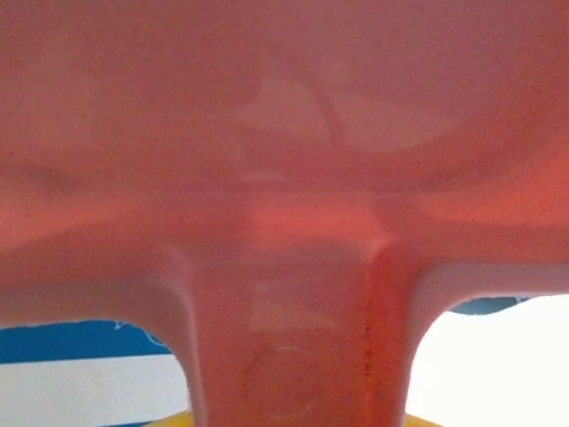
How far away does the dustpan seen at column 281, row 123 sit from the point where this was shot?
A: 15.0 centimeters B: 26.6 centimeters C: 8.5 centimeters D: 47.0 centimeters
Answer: C
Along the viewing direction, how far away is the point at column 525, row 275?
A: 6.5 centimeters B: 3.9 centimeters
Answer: A
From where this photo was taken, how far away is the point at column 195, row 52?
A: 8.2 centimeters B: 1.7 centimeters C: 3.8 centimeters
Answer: A
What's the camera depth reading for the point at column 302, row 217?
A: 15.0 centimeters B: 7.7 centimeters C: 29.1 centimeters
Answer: B
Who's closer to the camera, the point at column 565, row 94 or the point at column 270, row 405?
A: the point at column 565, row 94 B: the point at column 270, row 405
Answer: B
